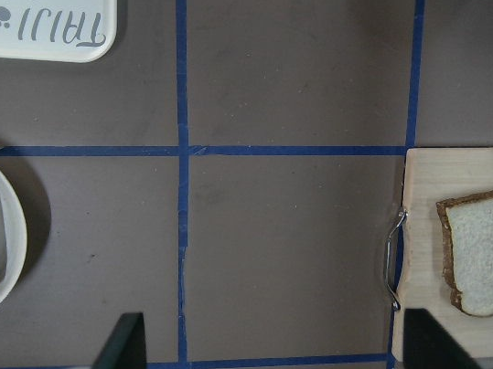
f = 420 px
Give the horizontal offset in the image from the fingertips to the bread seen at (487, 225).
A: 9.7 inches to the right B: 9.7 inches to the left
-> A
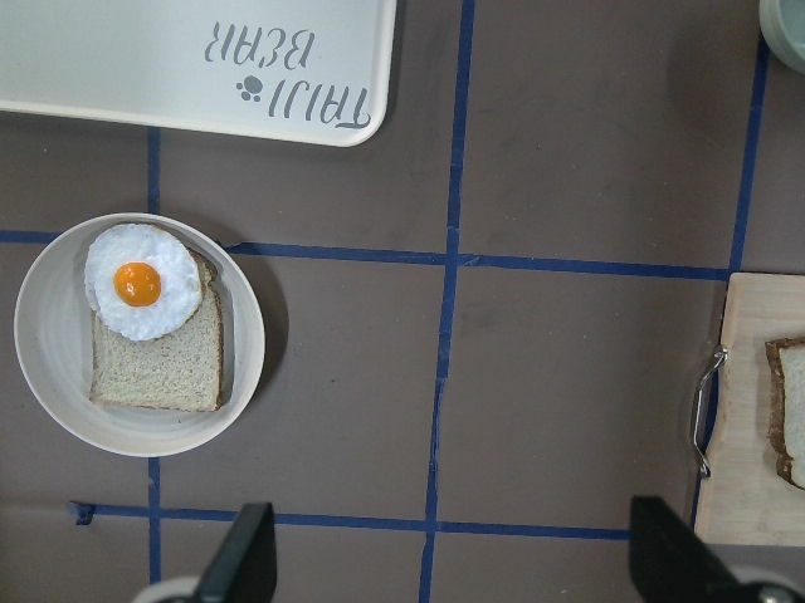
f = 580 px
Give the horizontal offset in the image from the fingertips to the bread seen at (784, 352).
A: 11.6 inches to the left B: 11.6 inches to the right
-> B
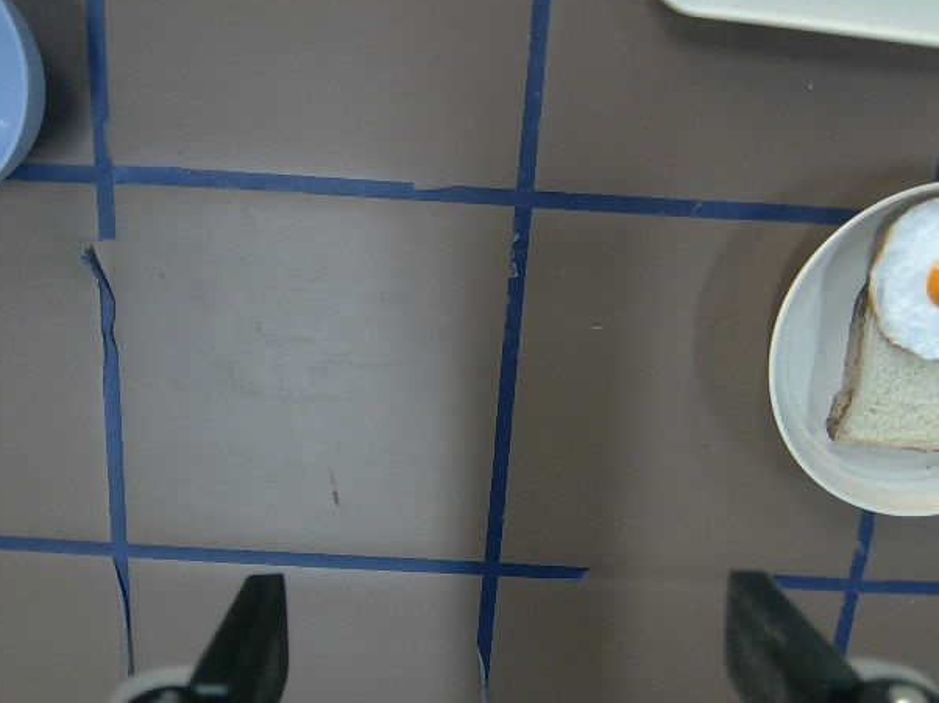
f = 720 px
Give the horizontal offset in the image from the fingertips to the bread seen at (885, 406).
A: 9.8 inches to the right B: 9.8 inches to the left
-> A
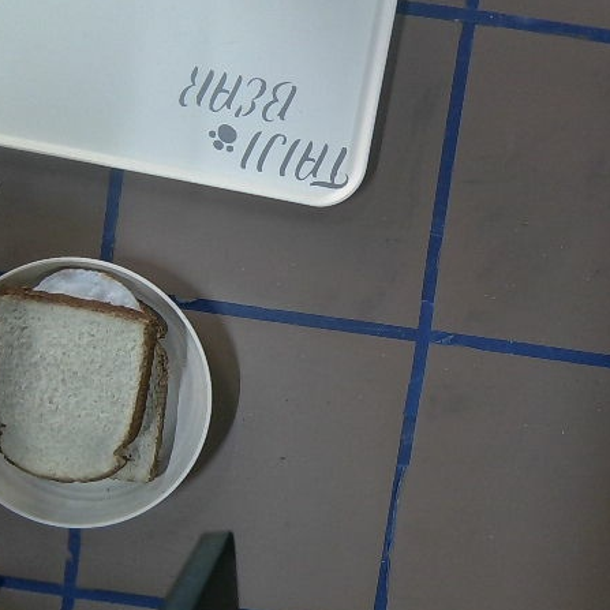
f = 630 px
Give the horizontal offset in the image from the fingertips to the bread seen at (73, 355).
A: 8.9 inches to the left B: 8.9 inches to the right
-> A
